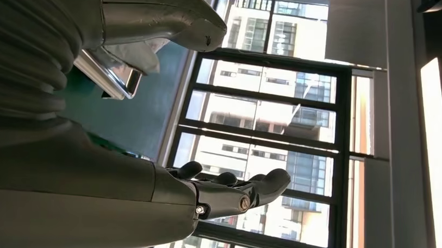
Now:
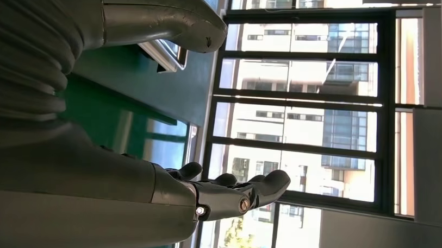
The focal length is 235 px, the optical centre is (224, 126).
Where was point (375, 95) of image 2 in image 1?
[333, 142]
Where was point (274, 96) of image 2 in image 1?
[240, 133]
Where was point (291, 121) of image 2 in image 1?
[255, 158]
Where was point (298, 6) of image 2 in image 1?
[270, 52]
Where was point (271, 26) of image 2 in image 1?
[244, 66]
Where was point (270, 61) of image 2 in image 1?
[240, 98]
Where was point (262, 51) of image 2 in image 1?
[233, 88]
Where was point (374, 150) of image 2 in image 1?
[330, 195]
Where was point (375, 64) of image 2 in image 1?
[334, 113]
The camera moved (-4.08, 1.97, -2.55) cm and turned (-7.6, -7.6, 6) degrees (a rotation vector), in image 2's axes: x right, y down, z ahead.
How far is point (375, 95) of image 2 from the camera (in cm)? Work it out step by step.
Match in image 1: (333, 142)
Lens distortion: small
With the camera's turn undone = (333, 142) rotated by (7.6, 7.6, -6) degrees = (374, 97)
Shift in y = 97 − 95 = 2 px, too small to triangulate
Depth by eye ≈ 250.4 cm
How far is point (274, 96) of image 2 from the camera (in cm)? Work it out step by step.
Match in image 1: (240, 133)
Lens distortion: small
With the camera's turn undone = (240, 133) rotated by (7.6, 7.6, -6) degrees = (271, 98)
Shift in x = 271 − 274 = -3 px, too small to triangulate
Depth by eye ≈ 280.4 cm
